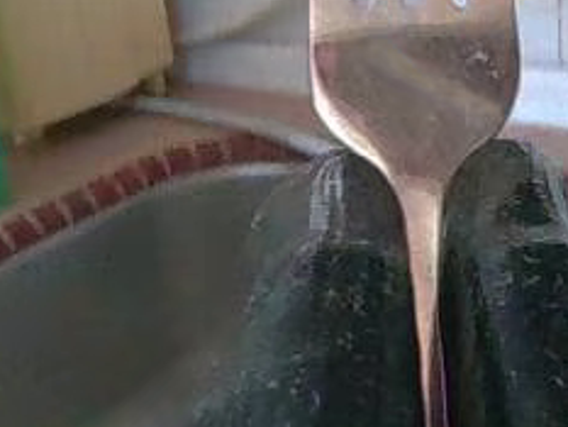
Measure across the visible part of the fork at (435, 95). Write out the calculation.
True size: about 2.2 cm
Edges: (313, 95), (515, 95)
Size in the image = 515 - 313 = 202 px
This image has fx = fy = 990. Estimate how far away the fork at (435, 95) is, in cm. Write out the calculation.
Depth = focal length * true size / size in the image = 990 * 2.2 / 202 = 10.8 cm
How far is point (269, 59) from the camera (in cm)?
67.5
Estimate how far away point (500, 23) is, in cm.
11.3
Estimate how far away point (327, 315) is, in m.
0.067
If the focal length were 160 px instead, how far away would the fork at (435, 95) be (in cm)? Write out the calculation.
Depth = focal length * true size / size in the image = 160 * 2.2 / 202 = 1.7 cm
